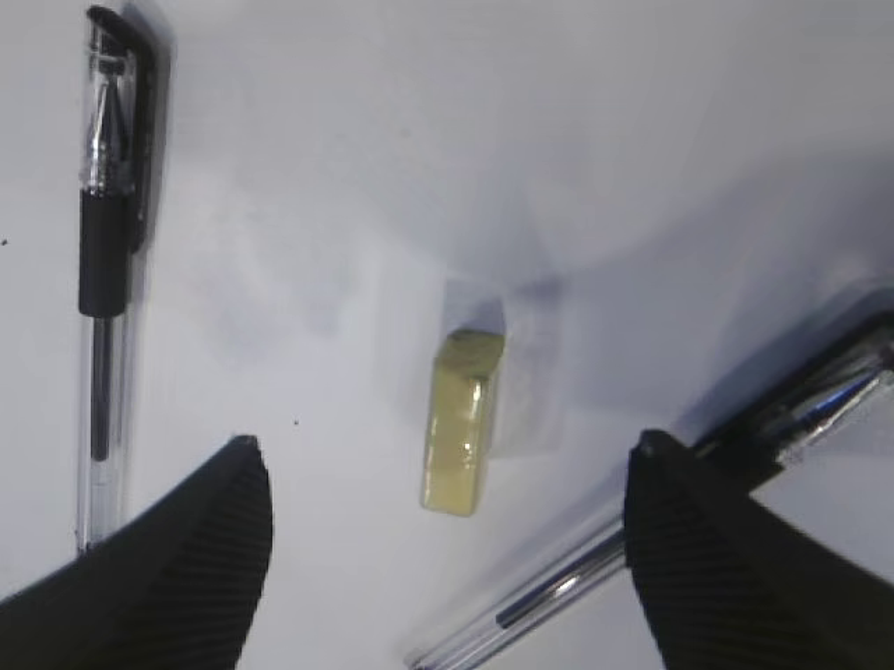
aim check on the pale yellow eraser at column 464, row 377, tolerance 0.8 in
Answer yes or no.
Yes.

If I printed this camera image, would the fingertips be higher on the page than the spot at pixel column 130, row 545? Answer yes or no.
Yes.

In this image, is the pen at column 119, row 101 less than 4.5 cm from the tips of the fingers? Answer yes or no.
No.

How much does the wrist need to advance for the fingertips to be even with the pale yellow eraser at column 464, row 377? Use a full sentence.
The pale yellow eraser at column 464, row 377 lies ahead of the gripper tips, along the gripper axis, by 0.014 m.

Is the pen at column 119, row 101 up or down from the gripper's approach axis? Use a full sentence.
To aim directly at the pen at column 119, row 101, the end effector must shift, in its own frame, up.

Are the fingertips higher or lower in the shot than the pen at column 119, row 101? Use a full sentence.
The fingertips are lower in the shot.

